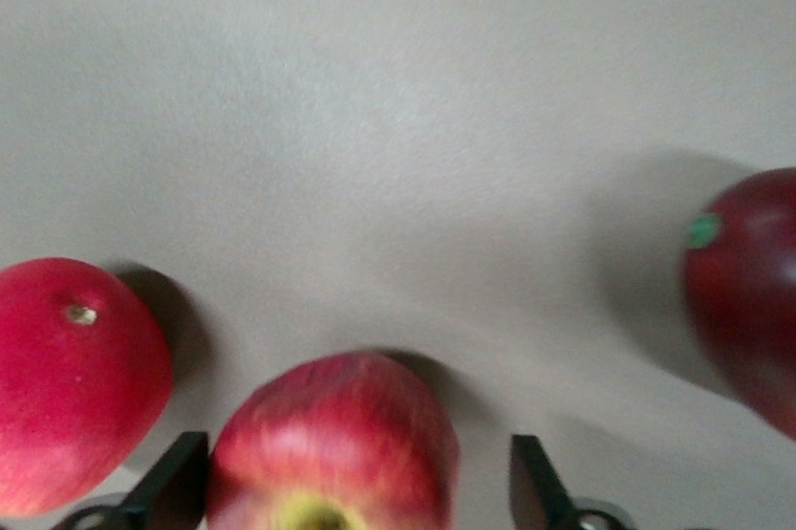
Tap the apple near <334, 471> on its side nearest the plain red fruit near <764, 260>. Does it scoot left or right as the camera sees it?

left

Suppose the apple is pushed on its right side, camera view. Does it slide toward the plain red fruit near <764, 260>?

no

